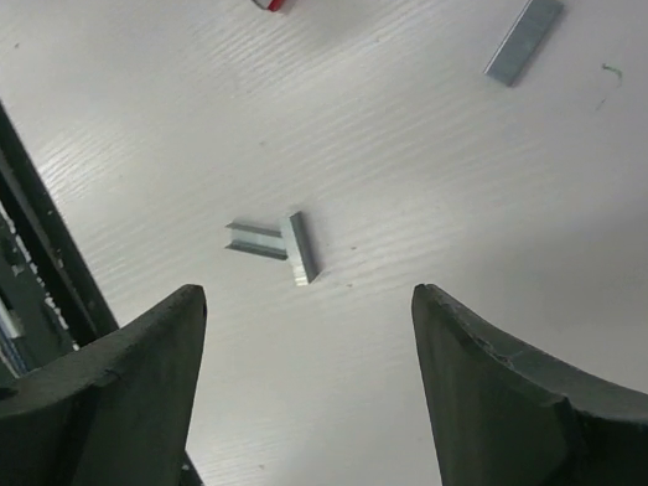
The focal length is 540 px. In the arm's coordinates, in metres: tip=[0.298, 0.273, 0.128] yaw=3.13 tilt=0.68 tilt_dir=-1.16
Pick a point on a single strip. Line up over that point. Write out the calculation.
Single strip: pixel (524, 39)
Going straight down, the gripper lands at: (389, 202)
Gap right in the picture ≈ 0.054 m
Gap up in the picture ≈ 0.074 m
Picture right, in the arm's axes = (cos(yaw), sin(yaw)) = (cos(3.13), sin(3.13)) = (-1.000, 0.012)
Picture up, in the arm's axes = (-sin(yaw), cos(yaw)) = (-0.012, -1.000)
Move = gap right · picture right + gap up · picture up = 0.054 · (-1.000, 0.012) + 0.074 · (-0.012, -1.000) = (-0.055, -0.073) m
Target = tip + move = (0.298, 0.273) + (-0.055, -0.073) = (0.243, 0.200) m
Distance to move = √((-0.055)² + (-0.073)²) = 0.091 m
Lined up before the move (within 0.02 m)? 0.091 ≥ 0.02, so no
